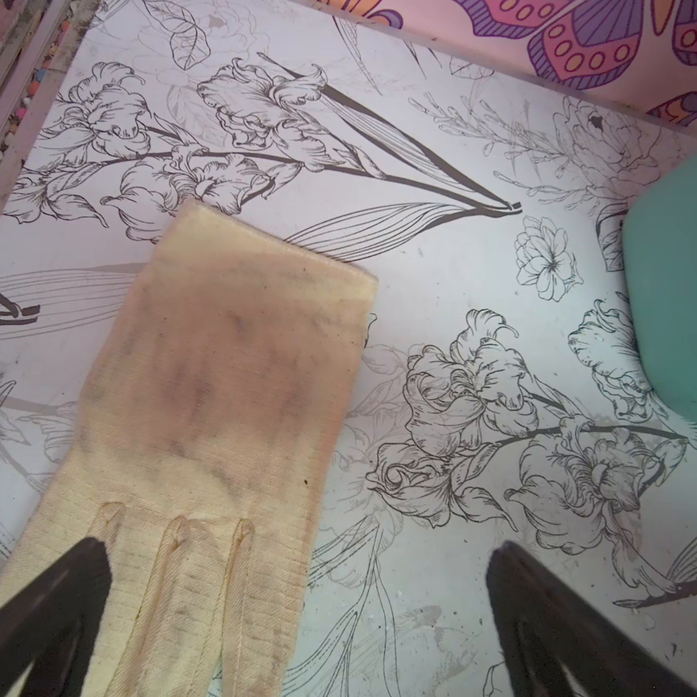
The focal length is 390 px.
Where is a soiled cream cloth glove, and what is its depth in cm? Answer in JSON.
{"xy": [221, 374], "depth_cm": 21.4}
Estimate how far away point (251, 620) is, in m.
0.181
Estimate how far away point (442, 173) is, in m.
0.296
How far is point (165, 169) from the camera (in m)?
0.255
